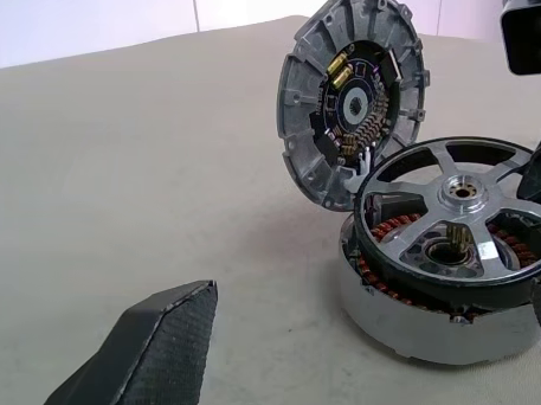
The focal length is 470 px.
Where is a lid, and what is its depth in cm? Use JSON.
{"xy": [354, 78], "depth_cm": 18.4}
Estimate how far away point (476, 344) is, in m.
0.168
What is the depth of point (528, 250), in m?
0.175
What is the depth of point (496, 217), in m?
0.178
